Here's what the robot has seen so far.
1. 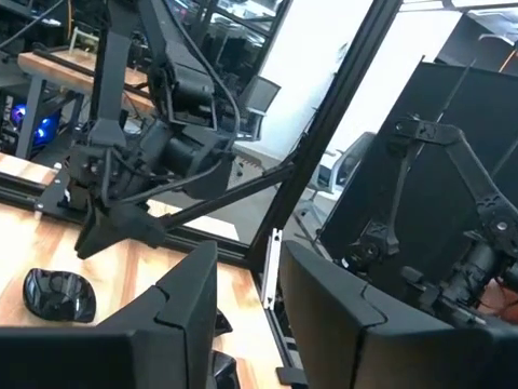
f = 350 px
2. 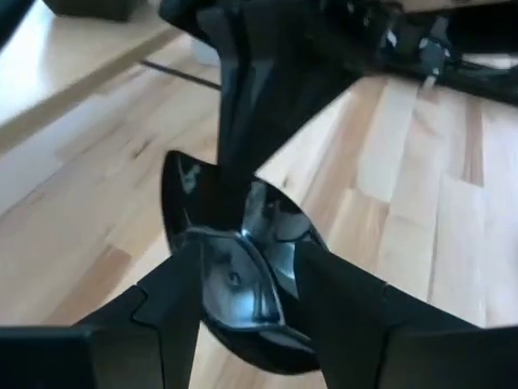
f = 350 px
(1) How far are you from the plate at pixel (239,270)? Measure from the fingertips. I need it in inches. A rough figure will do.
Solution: 1 inch
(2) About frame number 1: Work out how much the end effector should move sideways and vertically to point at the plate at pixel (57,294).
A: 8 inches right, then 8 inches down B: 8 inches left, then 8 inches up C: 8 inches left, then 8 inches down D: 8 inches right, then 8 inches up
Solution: C
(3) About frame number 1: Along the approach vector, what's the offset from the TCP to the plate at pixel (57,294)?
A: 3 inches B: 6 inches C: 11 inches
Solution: C
